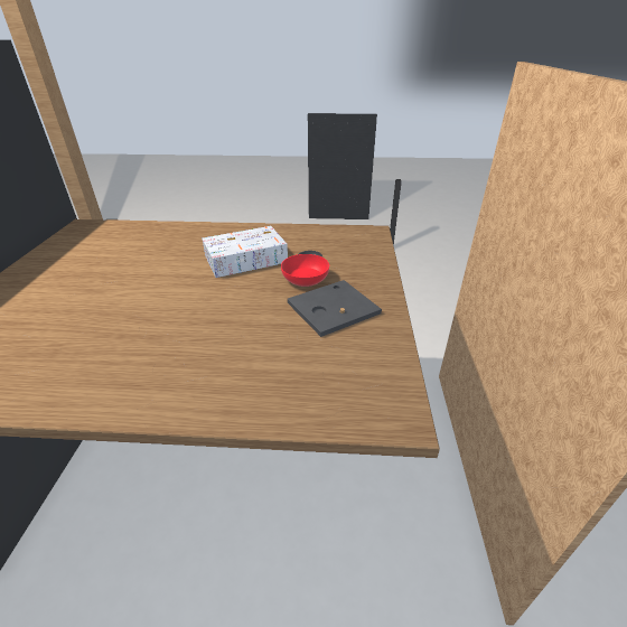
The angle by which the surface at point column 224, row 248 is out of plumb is 90°.
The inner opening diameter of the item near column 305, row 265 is 13.4 centimetres.
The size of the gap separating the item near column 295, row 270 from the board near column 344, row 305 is 2.0 centimetres.
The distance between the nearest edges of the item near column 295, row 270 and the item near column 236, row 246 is 4.5 centimetres.
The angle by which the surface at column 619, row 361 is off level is 90°.
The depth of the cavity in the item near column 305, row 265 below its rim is 3.7 centimetres.
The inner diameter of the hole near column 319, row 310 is 3.7 centimetres.
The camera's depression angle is 36°.
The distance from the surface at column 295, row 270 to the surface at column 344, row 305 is 23.3 centimetres.
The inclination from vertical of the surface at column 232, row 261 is 1°.
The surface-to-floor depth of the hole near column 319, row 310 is 0.8 centimetres.
